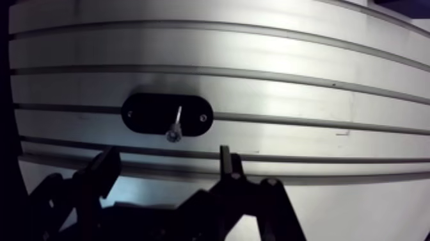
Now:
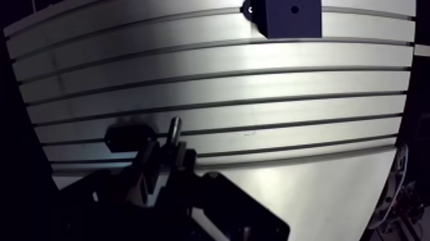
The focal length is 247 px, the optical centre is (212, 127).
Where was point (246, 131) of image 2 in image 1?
[338, 130]
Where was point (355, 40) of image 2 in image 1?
out of view
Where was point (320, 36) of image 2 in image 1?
out of view
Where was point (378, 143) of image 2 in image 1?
out of view
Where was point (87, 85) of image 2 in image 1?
[119, 15]
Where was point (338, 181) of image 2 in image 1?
[404, 208]
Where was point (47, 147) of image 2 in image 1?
[22, 111]
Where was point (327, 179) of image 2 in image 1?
[396, 205]
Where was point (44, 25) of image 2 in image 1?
out of view
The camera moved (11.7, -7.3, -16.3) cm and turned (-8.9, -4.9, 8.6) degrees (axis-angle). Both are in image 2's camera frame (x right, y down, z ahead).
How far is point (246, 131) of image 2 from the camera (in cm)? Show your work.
In image 1: (338, 130)
Lens distortion: too large to triangulate
Depth ≈ 43.0 cm
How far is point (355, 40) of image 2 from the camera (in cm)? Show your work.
In image 1: out of view, so can't triangulate
Depth ≈ 34.6 cm
